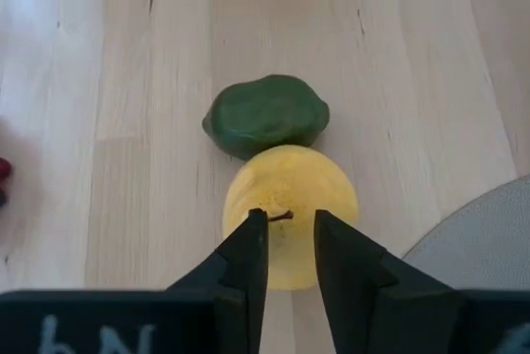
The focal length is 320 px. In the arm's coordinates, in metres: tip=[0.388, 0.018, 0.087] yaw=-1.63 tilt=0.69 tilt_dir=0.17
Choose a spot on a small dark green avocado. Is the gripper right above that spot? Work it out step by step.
Small dark green avocado: at (267, 113)
Where the gripper would land: (295, 240)
Error right in the image ≈ -0.015 m
Error up in the image ≈ 0.075 m
Image right, in the arm's axes = (cos(yaw), sin(yaw)) = (cos(-1.63), sin(-1.63)) = (-0.059, -0.998)
Image up, in the arm's axes = (-sin(yaw), cos(yaw)) = (0.998, -0.059)
Move = error right × image right + error up × image up = -0.015 × (-0.059, -0.998) + 0.075 × (0.998, -0.059) = (0.076, 0.011) m
Goal = tip + move = (0.388, 0.018) + (0.076, 0.011) = (0.464, 0.029) m
Distance to move = √(0.076² + 0.011²) = 0.077 m
Lined up (within 0.02 m)? 0.077 ≥ 0.02, so no
